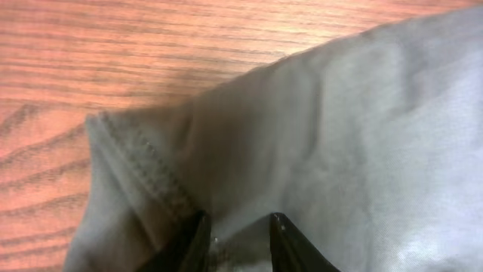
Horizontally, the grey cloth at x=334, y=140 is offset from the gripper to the right.
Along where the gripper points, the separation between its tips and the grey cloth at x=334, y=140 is 2.7 cm.
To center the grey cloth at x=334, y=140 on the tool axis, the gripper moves 4.2 cm right and 2.3 cm up.
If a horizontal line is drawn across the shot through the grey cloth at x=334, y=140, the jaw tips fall below it.
